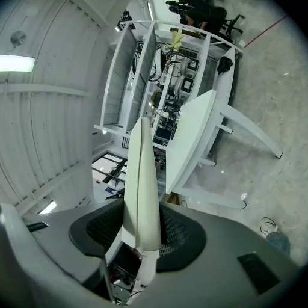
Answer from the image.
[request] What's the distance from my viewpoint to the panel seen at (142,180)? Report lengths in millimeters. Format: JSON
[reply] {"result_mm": 99}
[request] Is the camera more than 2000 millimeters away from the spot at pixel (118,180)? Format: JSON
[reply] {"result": true}
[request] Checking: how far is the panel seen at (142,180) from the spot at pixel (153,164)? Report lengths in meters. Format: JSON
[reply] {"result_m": 0.023}
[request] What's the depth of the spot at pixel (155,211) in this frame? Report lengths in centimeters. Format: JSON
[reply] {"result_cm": 8.5}
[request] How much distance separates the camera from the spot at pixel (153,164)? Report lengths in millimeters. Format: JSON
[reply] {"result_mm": 109}
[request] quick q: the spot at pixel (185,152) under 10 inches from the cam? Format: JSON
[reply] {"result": false}
